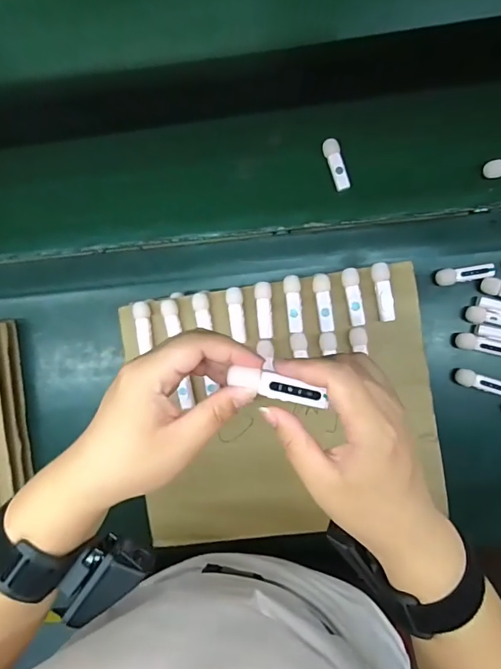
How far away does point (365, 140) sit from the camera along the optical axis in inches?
21.50

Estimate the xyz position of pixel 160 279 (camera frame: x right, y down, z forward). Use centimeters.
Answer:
(-11.9, -7.3, 58.0)

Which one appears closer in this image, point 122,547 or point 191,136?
point 122,547

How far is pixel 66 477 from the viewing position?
25.8 cm

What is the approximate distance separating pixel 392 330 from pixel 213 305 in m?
0.208

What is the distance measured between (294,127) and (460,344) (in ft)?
1.109

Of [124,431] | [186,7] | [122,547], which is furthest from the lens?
[186,7]

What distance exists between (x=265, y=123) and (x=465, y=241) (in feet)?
0.946

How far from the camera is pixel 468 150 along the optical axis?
53.4 cm

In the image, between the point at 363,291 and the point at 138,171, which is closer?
the point at 363,291

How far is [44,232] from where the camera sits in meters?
0.611

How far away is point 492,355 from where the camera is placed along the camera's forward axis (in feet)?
1.716

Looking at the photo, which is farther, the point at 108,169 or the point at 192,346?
the point at 108,169

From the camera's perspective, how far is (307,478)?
0.264 m

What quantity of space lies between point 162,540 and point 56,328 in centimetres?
30.9

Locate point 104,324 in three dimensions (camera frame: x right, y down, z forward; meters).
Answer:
(-0.197, -0.013, 0.591)

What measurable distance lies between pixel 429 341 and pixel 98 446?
1.406 feet

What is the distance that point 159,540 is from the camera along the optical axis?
537 mm

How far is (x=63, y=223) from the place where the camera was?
598 millimetres

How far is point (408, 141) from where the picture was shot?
1.787 feet

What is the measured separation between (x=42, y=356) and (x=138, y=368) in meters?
0.417

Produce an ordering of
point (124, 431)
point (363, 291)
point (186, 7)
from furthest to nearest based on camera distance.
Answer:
1. point (186, 7)
2. point (363, 291)
3. point (124, 431)

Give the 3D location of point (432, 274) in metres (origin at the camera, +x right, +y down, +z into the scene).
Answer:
(0.222, -0.073, 0.533)
